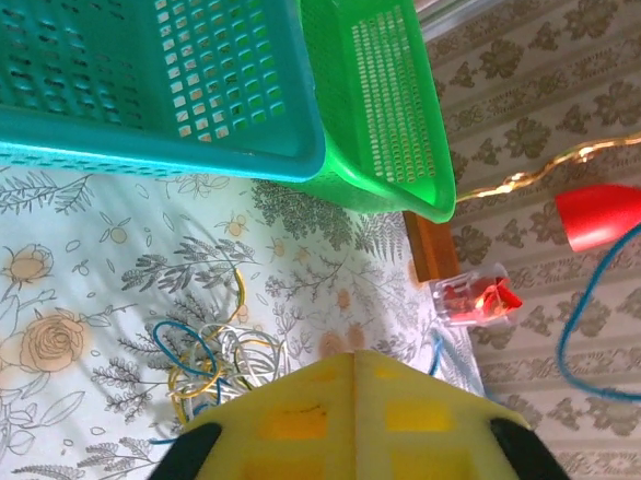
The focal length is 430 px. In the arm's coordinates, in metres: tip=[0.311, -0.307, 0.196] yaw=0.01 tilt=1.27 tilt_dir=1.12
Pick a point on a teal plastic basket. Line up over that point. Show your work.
Teal plastic basket: at (154, 65)
Spot straight below the gripper: (11, 432)
Gap right in the picture ≈ -0.005 m (measured parallel to the ground, though from here the point appears right of the landing spot)
Gap up in the picture ≈ 0.223 m
Picture right, in the arm's axes = (cos(yaw), sin(yaw)) = (cos(0.01), sin(0.01)) = (1.000, 0.010)
Picture up, in the arm's axes = (-sin(yaw), cos(yaw)) = (-0.010, 1.000)
Move = gap right × picture right + gap up × picture up = -0.005 × (1.000, 0.010) + 0.223 × (-0.010, 1.000) = (-0.007, 0.223) m
Target = tip + move = (0.311, -0.307) + (-0.007, 0.223) = (0.304, -0.084) m
Distance to move = √((-0.007)² + 0.223²) = 0.223 m
Lined up before the move (within 0.02 m)? 0.223 ≥ 0.02, so no
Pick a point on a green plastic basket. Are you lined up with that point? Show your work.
Green plastic basket: at (388, 157)
Spot straight below the gripper: (11, 432)
Gap right in the picture ≈ 0.264 m
Gap up in the picture ≈ 0.313 m
Picture right, in the arm's axes = (cos(yaw), sin(yaw)) = (cos(0.01), sin(0.01)) = (1.000, 0.010)
Picture up, in the arm's axes = (-sin(yaw), cos(yaw)) = (-0.010, 1.000)
Move = gap right × picture right + gap up × picture up = 0.264 × (1.000, 0.010) + 0.313 × (-0.010, 1.000) = (0.261, 0.316) m
Target = tip + move = (0.311, -0.307) + (0.261, 0.316) = (0.572, 0.009) m
Distance to move = √(0.261² + 0.316²) = 0.410 m
Lined up (within 0.02 m)? 0.410 ≥ 0.02, so no
